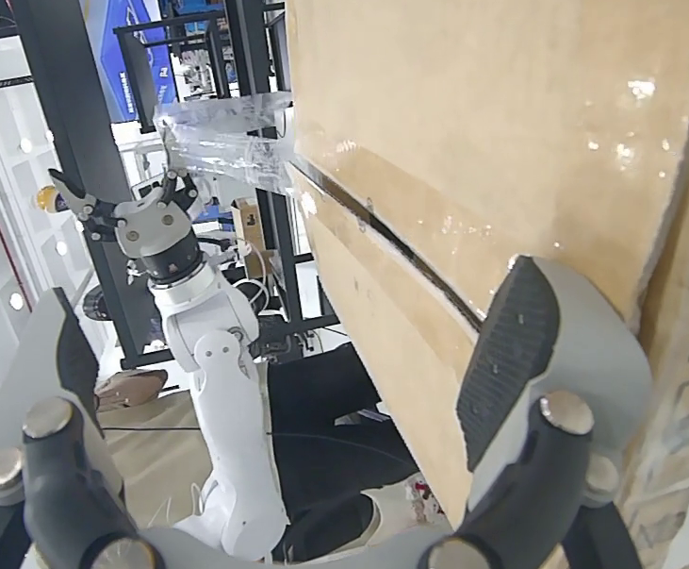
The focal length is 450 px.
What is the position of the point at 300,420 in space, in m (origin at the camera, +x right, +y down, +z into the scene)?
(-0.099, 0.299, 0.999)

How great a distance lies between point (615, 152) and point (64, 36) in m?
0.92

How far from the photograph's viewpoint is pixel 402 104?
0.520ft

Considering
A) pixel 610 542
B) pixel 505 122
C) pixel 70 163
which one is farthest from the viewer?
pixel 70 163

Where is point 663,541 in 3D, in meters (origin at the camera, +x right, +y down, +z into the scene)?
(0.085, 0.069, 0.128)

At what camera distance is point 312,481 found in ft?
3.12

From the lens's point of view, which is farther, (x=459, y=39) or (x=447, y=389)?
(x=447, y=389)

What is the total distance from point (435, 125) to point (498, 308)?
2.67 inches

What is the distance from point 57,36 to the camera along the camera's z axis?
678mm

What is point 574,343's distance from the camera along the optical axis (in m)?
0.08

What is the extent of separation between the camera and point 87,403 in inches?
3.52

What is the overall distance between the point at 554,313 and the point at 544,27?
0.06 meters

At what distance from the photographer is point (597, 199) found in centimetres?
8.7

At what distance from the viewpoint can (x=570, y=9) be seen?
0.08 metres

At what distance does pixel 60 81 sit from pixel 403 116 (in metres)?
0.74

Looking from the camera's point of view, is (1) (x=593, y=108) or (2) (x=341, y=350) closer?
(1) (x=593, y=108)

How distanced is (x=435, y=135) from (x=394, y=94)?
3.3 cm

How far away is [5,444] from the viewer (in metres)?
0.08

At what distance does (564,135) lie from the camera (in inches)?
3.56

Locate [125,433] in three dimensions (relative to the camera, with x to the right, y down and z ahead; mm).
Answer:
(-471, 329, 978)

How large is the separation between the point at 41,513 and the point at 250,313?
48.1 cm

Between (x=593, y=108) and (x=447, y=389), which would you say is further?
(x=447, y=389)

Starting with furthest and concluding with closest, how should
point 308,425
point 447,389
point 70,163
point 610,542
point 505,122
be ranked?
point 308,425
point 70,163
point 447,389
point 505,122
point 610,542
